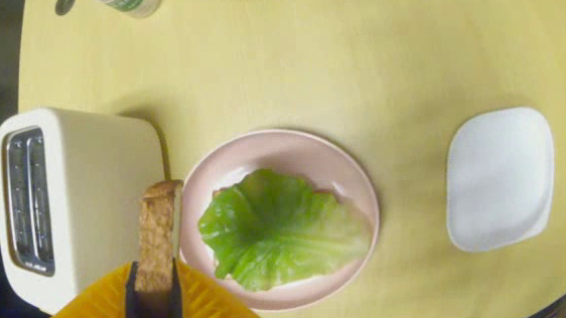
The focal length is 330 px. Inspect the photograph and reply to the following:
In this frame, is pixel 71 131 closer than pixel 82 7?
Yes

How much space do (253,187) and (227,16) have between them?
9.43 inches

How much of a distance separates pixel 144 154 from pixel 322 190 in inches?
7.54

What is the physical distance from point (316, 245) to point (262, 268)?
0.059 meters

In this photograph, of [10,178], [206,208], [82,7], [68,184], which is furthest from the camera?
[82,7]

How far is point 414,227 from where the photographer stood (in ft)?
1.052

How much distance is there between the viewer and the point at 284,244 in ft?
1.046

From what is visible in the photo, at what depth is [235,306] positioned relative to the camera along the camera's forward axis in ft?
0.353

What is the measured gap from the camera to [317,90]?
346mm

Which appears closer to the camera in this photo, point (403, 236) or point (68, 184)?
point (68, 184)

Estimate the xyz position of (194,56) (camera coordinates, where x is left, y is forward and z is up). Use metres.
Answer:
(0.104, 0.382, 0.146)

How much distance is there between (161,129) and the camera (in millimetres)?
392

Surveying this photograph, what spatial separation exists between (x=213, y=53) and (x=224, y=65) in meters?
0.025

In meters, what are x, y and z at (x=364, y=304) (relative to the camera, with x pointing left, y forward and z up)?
(-0.104, 0.329, -0.179)

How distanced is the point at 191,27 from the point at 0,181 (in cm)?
31.8

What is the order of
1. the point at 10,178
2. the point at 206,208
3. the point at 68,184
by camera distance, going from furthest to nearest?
the point at 206,208
the point at 10,178
the point at 68,184

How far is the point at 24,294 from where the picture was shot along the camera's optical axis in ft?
0.764

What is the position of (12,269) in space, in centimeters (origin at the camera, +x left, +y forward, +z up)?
(25.9, 23.6, -14.1)

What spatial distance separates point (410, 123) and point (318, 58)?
4.90 inches

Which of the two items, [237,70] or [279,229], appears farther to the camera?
[237,70]

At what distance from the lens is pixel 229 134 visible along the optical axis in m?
0.369

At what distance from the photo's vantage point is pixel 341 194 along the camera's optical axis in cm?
33.0

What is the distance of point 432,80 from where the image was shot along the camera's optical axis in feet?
1.034
